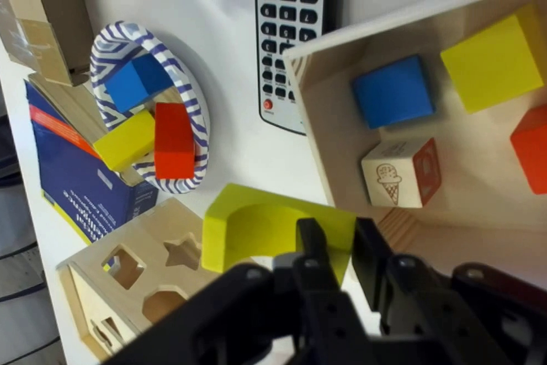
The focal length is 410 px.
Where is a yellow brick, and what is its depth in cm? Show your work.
Position in the image: (125, 141)
Edges: (118, 125), (140, 157)
Size in the image = sqrt((140 - 118)**2 + (157 - 125)**2) = 39 px
True size ~ 3.6 cm
Depth = focal length * true size / size in the image = 410 * 3.6 / 39 = 37.8 cm
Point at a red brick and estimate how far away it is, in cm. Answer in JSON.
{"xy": [175, 141], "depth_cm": 31.5}
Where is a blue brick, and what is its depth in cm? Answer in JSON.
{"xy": [137, 83], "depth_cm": 32.9}
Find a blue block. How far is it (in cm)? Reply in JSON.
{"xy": [393, 92], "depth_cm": 21.1}
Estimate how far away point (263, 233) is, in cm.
18.1
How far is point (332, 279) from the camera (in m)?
0.12
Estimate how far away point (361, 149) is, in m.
0.23
